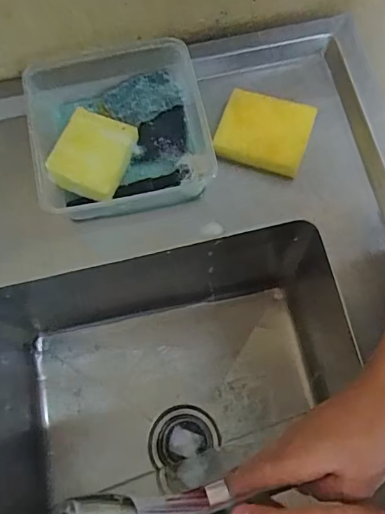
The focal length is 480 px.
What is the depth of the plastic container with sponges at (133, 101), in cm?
55.6
